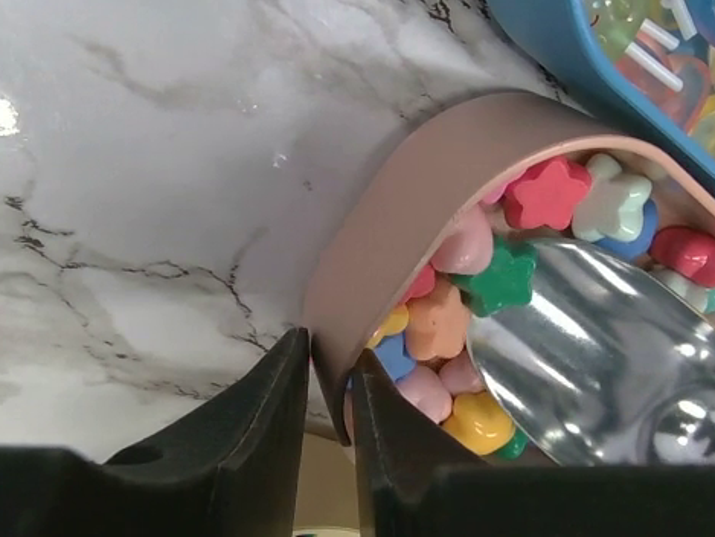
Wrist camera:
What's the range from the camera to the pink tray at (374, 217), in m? The pink tray at (374, 217) sits about 0.143 meters away.
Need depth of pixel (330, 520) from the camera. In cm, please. Estimated at 15.7 centimeters.
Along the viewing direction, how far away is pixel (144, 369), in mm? About 164 millimeters from the camera.
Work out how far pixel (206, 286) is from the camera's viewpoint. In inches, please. It's 6.2 inches away.
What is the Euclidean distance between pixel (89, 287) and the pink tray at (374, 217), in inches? About 2.9 inches apart.
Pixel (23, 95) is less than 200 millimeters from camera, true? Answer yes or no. yes
